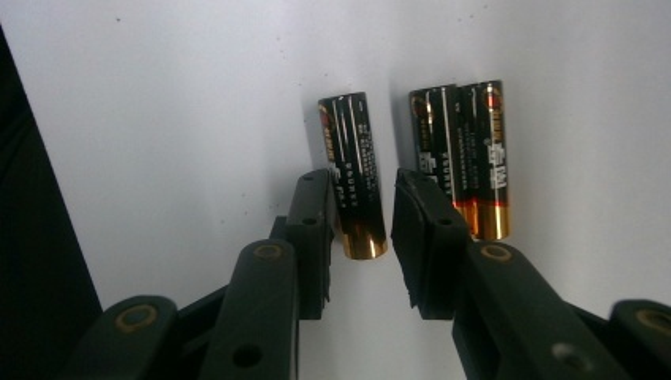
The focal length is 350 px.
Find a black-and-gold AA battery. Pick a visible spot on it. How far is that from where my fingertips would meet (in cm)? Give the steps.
Where the fingertips would meet: at (362, 210), depth ≈ 11.2 cm
Black-and-gold AA battery: at (344, 110), depth ≈ 9.9 cm
Forward = object depth - fingertip depth = 9.9 - 11.2 = -1.3 cm
Right of the fingertips ≈ -0.6 cm
Down from the fingertips ≈ -3.0 cm
Distance = √(forward² + right² + down²) = √((-1.3)² + (-0.6)² + (-3.0)²) = 3.3 cm
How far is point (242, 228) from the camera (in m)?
0.111
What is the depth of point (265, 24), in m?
0.099
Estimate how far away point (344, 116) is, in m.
0.100
